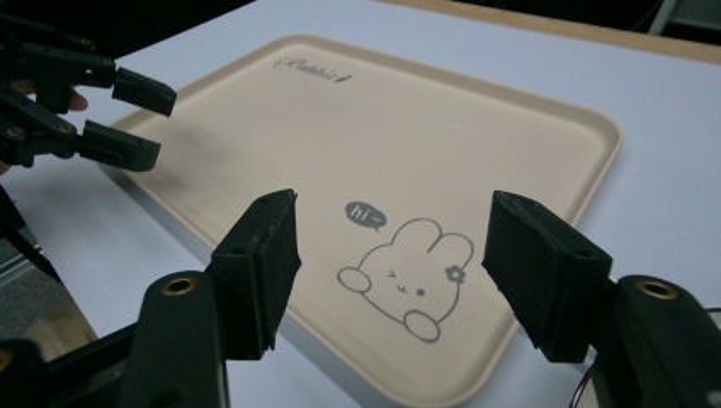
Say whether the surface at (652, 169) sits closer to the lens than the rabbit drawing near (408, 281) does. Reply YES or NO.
NO.

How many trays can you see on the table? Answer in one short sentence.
There is one tray on the table.

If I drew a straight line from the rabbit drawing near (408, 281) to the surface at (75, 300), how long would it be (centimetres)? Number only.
21.0

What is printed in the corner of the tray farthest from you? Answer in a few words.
A word in cursive lettering

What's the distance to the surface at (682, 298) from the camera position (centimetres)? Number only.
6.5

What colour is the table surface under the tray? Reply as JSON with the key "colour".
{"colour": "white"}

